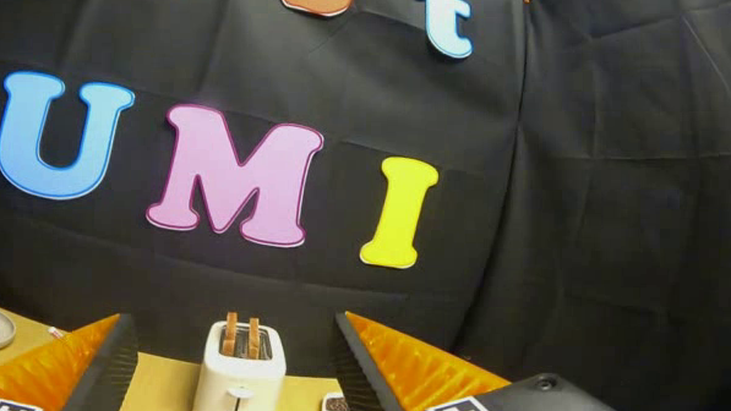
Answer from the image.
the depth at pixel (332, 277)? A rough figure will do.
Relative to the camera, pixel (332, 277) sits at a depth of 87 centimetres.
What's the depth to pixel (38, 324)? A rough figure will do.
The camera sees pixel (38, 324) at a depth of 60 centimetres.
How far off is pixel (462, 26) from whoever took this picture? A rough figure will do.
The photo places pixel (462, 26) at a depth of 99 centimetres.
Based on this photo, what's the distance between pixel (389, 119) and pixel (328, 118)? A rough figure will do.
The distance from pixel (389, 119) to pixel (328, 118) is 15 centimetres.
